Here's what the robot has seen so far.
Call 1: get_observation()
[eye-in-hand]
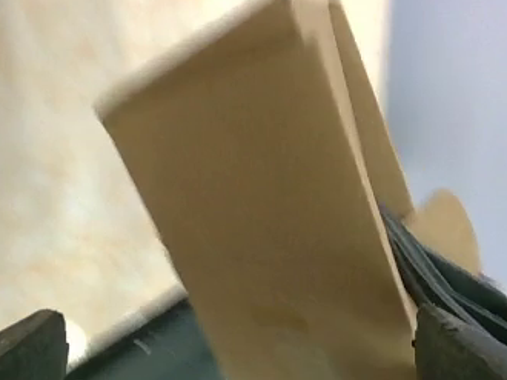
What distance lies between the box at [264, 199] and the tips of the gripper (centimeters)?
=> 3.2
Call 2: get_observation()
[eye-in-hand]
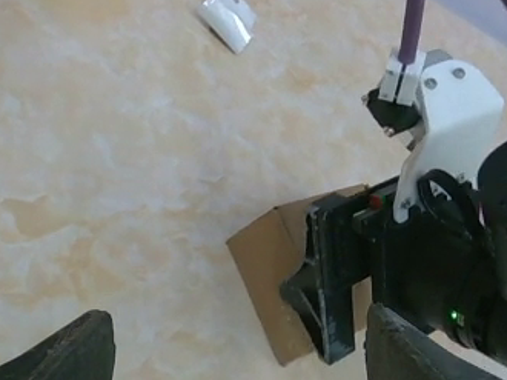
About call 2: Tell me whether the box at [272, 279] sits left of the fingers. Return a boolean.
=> false
